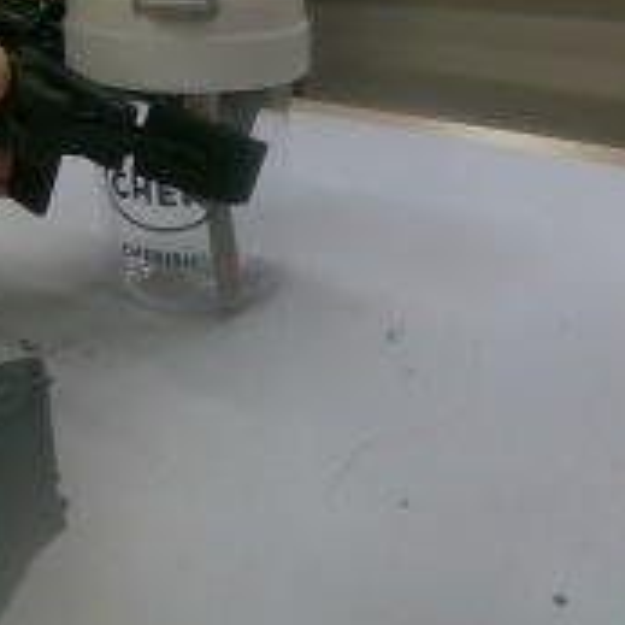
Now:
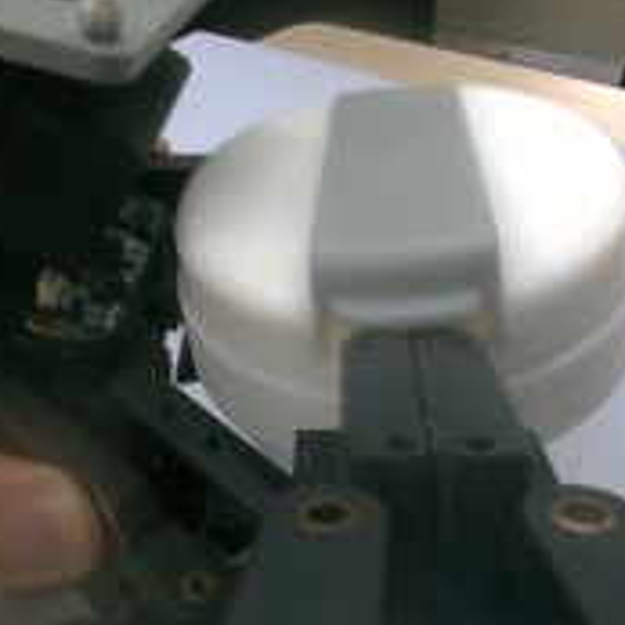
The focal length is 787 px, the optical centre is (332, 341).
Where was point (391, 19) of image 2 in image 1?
hidden
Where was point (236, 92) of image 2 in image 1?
hidden
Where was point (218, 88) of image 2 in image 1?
hidden
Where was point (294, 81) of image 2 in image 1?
hidden
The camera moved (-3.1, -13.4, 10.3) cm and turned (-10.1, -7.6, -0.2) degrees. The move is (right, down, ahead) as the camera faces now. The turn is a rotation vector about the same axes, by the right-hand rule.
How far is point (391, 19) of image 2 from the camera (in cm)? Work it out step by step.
Match in image 1: hidden, so can't triangulate
Depth ~ 120.9 cm
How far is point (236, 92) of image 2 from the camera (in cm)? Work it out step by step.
Match in image 1: hidden, so can't triangulate
Depth ~ 45.9 cm
